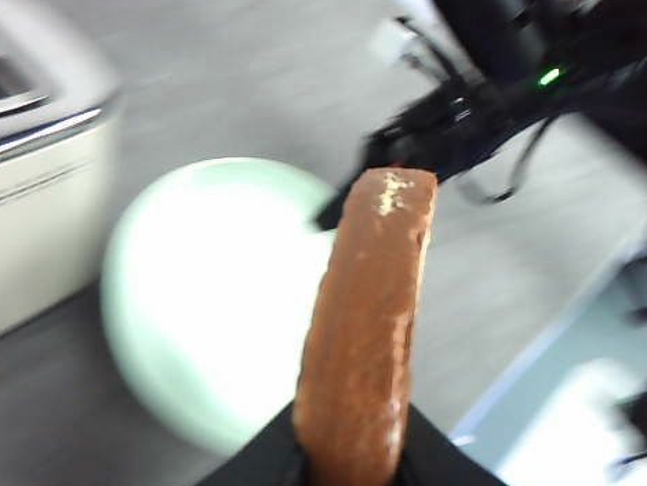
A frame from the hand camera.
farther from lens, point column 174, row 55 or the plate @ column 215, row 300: point column 174, row 55
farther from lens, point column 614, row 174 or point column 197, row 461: point column 614, row 174
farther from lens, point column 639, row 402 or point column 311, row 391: point column 639, row 402
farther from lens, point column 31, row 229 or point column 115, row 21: point column 115, row 21
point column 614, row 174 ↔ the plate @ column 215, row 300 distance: 676 millimetres
